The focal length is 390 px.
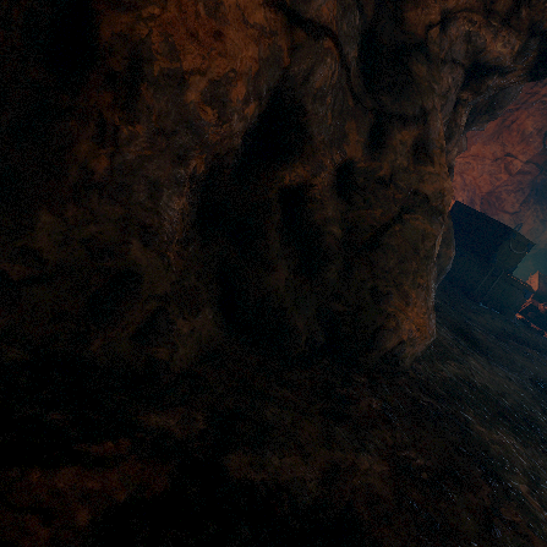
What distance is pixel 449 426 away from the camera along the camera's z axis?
2453mm

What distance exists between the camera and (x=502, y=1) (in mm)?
3634

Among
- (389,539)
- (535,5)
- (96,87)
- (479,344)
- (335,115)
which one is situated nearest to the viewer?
(389,539)

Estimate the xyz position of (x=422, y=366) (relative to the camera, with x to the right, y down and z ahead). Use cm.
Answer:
(129, 81, 322)

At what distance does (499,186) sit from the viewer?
41.3 feet

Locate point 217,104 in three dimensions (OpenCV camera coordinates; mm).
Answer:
(-282, -869, 2134)

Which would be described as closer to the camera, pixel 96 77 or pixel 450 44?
pixel 96 77

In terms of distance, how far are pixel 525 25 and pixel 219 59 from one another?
11.7 feet

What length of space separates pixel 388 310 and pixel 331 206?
0.84m

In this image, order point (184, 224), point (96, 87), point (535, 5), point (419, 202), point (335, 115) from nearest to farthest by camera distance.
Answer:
1. point (96, 87)
2. point (184, 224)
3. point (335, 115)
4. point (419, 202)
5. point (535, 5)

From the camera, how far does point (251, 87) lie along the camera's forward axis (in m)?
2.24

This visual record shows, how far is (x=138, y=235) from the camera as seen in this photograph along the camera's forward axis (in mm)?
1959

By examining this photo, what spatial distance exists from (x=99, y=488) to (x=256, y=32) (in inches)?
83.6

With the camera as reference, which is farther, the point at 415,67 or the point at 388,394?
the point at 415,67

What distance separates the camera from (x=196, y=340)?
1996 millimetres

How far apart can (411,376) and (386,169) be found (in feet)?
5.52

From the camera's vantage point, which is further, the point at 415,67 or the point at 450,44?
the point at 450,44

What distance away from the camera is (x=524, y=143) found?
1090cm

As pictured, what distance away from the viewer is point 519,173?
1217 centimetres

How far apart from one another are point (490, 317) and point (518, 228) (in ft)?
25.1

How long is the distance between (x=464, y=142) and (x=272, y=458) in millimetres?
7110

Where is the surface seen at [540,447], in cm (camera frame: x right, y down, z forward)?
(223, 146, 299)

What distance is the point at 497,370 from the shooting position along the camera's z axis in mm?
4295
